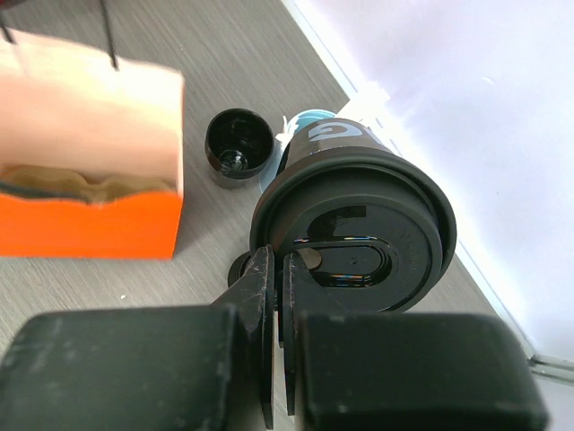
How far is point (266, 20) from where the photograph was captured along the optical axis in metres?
0.658

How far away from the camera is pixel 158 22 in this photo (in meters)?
0.593

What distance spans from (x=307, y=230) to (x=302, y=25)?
0.662m

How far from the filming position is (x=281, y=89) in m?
0.634

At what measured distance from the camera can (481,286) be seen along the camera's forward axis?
0.667 meters

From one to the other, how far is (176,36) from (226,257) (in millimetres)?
387

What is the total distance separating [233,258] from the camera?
54.5cm

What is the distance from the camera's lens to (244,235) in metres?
0.557

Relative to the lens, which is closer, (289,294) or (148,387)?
(148,387)

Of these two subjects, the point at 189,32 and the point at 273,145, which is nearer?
the point at 273,145

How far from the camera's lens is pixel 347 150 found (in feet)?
0.443

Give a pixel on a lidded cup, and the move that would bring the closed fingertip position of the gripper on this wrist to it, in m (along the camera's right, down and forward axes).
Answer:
[359,225], offset (0.029, -0.014, -0.017)

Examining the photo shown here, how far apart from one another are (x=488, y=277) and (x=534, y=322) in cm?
11.3

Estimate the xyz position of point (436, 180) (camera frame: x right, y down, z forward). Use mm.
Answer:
(279, -66, 659)

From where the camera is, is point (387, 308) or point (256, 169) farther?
point (256, 169)

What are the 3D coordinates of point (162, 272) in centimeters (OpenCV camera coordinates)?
(-18.3, 8.4, 51.1)

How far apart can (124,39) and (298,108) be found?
30.9 cm

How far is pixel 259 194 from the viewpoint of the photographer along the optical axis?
57.9 centimetres
